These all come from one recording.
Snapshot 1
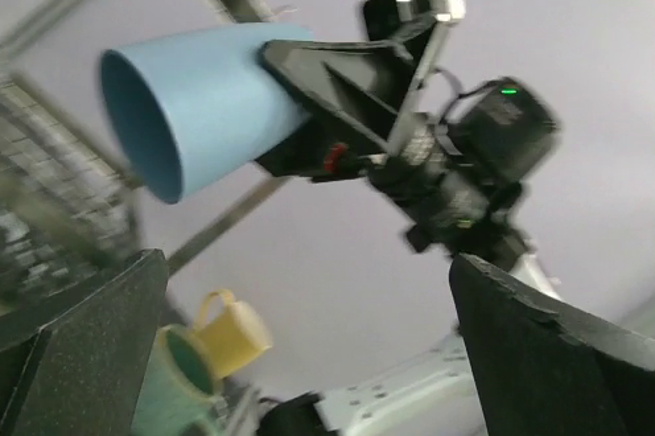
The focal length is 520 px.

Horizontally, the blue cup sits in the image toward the left.
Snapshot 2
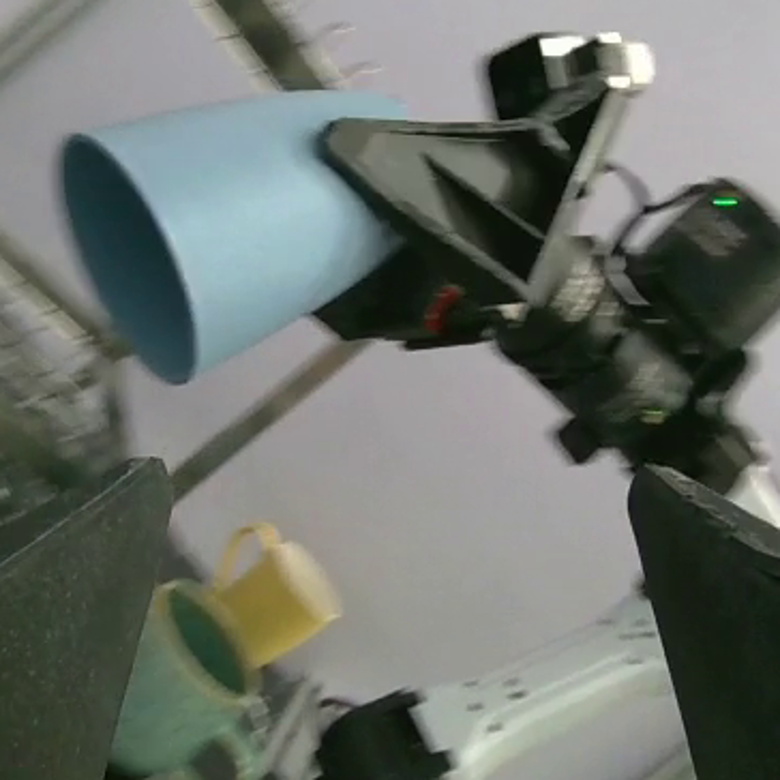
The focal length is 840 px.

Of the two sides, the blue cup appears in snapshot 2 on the left.
